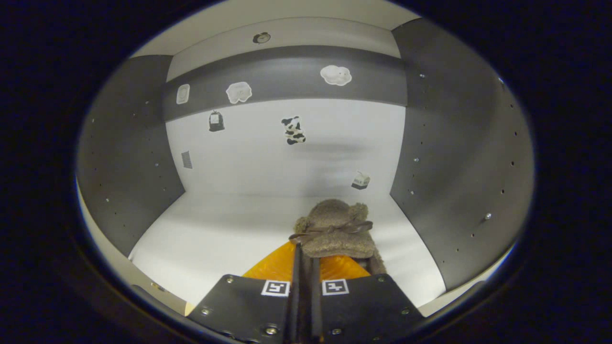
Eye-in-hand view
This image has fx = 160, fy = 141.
which is nearer, the point at (355,177) or the point at (309,83)
[A] the point at (309,83)
[B] the point at (355,177)
=> [A]
Tell me the distance from the viewpoint to the point at (192,115).
[A] 21.1 centimeters
[B] 30.7 centimeters
[C] 14.6 centimeters
[D] 44.5 centimeters
=> [A]
What's the distance to the point at (378,220) from the camera position?
[A] 39.3 centimeters
[B] 67.7 centimeters
[C] 22.8 centimeters
[D] 13.3 centimeters
=> [C]
Which object lies further away from the lens, the point at (204,190) or the point at (254,116)?
[A] the point at (204,190)
[B] the point at (254,116)
=> [A]
